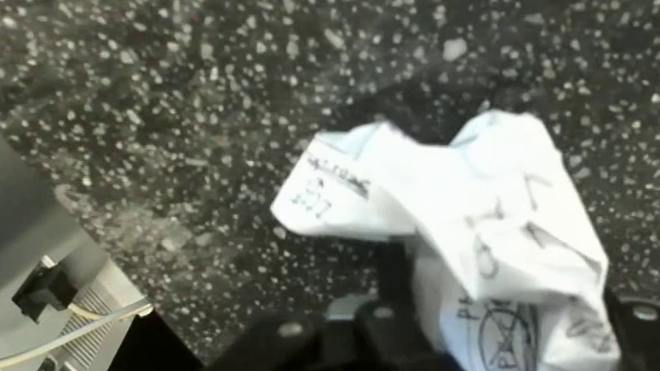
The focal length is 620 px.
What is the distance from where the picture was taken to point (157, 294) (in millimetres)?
195

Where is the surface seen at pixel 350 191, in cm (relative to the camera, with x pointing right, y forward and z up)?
(0.5, 14.1, -0.1)

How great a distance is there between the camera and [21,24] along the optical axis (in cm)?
14.5

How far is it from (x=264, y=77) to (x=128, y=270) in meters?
0.082

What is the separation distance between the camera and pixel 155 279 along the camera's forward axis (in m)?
0.191

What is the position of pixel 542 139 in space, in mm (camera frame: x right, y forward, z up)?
(46, 134, 10)

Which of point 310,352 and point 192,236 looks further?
point 192,236

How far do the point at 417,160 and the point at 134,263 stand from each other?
9.7cm

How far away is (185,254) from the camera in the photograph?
183 mm

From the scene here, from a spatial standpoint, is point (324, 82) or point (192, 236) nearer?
point (324, 82)

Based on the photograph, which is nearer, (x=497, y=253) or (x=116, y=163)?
(x=497, y=253)

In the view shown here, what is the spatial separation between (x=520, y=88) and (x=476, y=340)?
5.6 cm

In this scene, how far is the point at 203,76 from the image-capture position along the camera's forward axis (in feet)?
0.480

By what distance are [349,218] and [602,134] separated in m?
0.061

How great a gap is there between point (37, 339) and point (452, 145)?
46.6 centimetres

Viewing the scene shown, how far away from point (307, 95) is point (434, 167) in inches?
1.35

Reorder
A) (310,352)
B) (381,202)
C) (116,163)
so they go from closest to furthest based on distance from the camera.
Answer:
(310,352)
(381,202)
(116,163)

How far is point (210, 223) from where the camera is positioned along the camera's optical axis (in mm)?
174

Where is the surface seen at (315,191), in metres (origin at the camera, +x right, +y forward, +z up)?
(-0.003, 0.145, -0.001)

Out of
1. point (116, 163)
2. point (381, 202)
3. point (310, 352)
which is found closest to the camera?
point (310, 352)

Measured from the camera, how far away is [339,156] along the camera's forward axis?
142 millimetres

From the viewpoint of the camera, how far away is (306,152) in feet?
0.481

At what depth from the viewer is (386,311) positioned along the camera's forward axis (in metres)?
0.122
